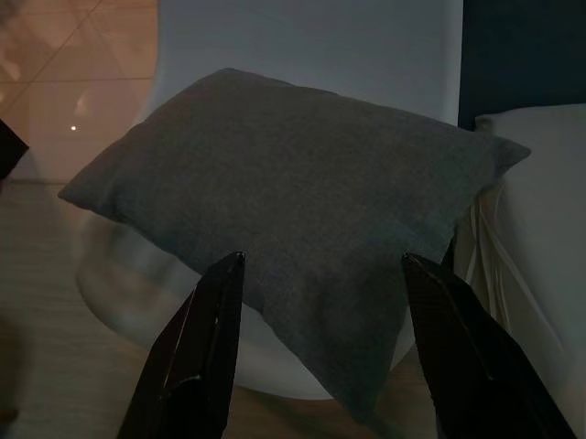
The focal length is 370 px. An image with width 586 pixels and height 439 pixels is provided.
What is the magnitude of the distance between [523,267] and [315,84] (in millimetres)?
318

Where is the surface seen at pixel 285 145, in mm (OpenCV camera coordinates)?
(-7, -63, 338)

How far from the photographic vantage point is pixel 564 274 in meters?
0.349

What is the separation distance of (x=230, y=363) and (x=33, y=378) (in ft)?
3.149

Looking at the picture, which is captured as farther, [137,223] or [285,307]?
[137,223]

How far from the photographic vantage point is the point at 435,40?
403 millimetres

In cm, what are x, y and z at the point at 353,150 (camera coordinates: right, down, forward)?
(5.2, -5.6, 31.9)

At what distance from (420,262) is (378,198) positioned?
0.196m

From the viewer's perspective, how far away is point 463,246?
1.678ft

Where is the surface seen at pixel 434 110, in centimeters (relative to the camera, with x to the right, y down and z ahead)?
(15.9, -11.9, 41.8)

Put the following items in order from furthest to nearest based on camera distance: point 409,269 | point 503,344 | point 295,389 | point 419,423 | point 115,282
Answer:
1. point 419,423
2. point 115,282
3. point 295,389
4. point 409,269
5. point 503,344

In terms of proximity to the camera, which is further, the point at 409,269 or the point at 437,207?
the point at 437,207

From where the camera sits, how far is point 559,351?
319 mm

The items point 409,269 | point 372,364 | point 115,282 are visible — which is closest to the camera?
point 409,269

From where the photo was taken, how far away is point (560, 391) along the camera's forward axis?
1.005 feet

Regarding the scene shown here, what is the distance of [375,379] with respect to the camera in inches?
10.59

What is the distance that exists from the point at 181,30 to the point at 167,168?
0.833ft

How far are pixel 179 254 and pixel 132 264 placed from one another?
0.359 ft

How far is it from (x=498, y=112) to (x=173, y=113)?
0.471 meters

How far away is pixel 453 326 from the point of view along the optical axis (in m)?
0.081

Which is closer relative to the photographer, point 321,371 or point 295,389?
point 321,371

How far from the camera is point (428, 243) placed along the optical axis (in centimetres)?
28.6

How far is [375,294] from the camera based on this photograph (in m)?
0.275
